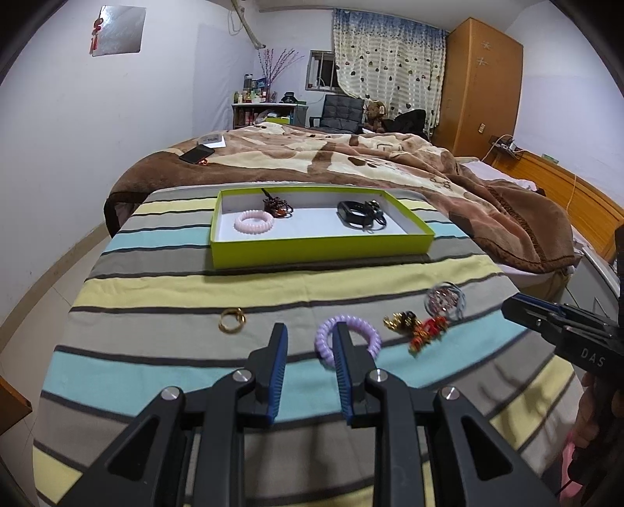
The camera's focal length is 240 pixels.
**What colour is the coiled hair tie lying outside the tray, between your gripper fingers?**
Light purple.

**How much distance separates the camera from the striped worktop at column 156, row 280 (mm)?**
Approx. 212 millimeters.

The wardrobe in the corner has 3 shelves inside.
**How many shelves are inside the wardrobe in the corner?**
3 shelves.

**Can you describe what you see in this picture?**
A bedroom with a striped surface in front of a bed, holding a shallow tray, coiled hair ties and small trinkets, with black and blue gripper fingers in the foreground.

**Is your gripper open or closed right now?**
It's open.

